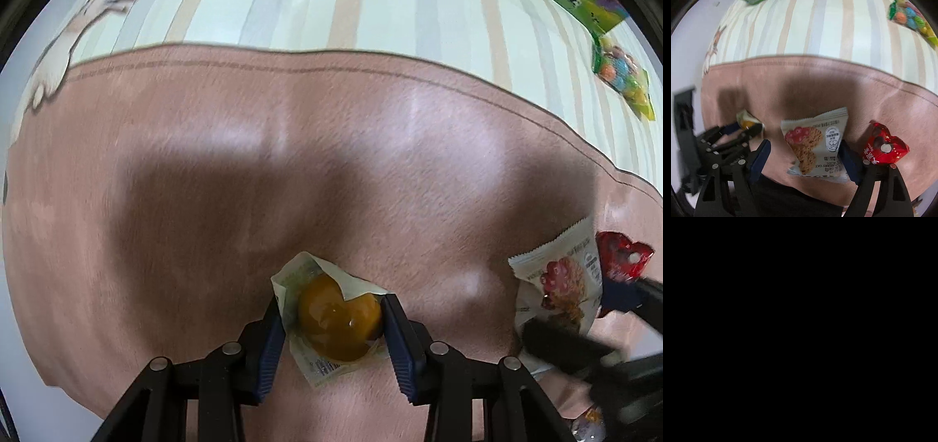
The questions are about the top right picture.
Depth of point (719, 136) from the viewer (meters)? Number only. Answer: 0.169
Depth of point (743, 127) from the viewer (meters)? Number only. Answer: 0.181
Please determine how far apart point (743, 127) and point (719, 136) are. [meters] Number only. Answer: 0.073
